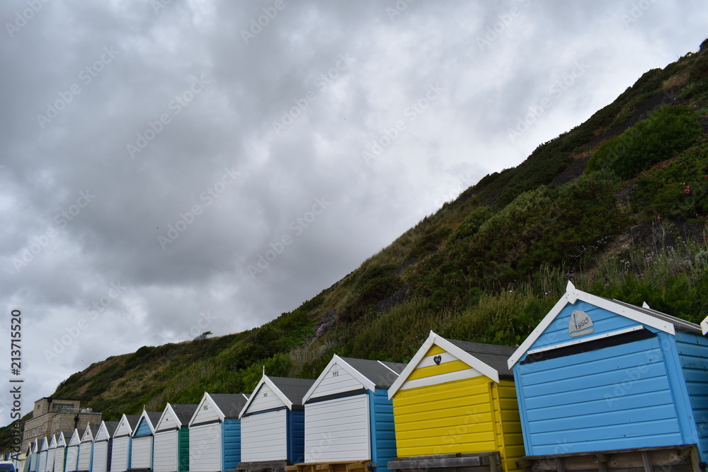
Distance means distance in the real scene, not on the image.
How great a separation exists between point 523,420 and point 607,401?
4.89 feet

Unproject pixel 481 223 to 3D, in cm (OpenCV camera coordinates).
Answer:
(696, -70, 2816)

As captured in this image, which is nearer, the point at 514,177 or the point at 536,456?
the point at 536,456

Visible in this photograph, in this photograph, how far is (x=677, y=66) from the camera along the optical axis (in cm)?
3603

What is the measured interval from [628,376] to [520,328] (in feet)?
25.9

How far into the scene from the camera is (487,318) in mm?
16891

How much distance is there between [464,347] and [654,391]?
144 inches

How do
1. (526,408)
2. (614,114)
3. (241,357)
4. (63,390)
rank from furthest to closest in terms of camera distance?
(63,390)
(614,114)
(241,357)
(526,408)

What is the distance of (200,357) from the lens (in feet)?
163

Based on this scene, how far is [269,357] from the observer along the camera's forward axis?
2909cm

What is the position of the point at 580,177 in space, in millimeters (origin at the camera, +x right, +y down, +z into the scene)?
(10494, -2718, 23766)

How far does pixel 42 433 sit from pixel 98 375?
25.9 metres

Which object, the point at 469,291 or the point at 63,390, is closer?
the point at 469,291

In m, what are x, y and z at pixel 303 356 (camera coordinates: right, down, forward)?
(-2.61, 6.20, 26.48)

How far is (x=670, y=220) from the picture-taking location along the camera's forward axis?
1747cm

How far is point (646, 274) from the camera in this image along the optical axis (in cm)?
1477

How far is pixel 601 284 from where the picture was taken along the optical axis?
15.1 meters

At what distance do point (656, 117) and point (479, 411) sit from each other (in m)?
19.5

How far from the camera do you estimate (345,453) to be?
39.5ft

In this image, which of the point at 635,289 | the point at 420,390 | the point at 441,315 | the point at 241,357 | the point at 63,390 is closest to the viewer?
the point at 420,390

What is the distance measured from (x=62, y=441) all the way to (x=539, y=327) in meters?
32.0

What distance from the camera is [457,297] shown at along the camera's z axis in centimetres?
2109
